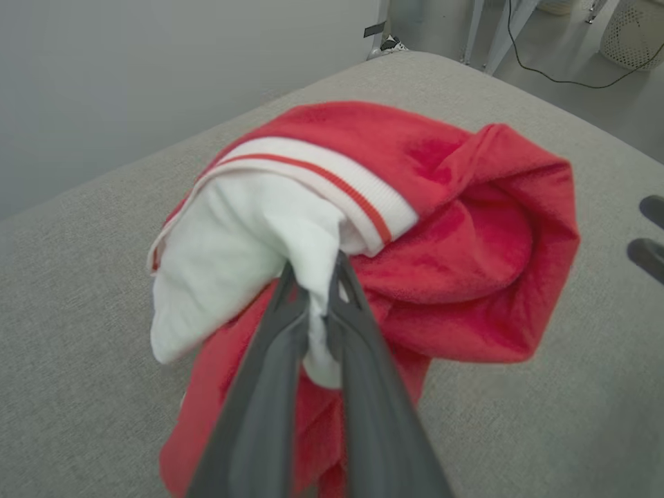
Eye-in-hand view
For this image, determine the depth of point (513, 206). That's 13.0 cm.
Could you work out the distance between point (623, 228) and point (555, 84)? It comes to 155.5 cm.
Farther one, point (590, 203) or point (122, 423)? Point (590, 203) sits farther back.
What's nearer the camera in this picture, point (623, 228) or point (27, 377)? Point (27, 377) is nearer the lens.
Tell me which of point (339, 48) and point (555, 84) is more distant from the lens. Point (555, 84), by depth.
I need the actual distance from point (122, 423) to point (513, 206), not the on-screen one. That's roughly 21.7 cm.
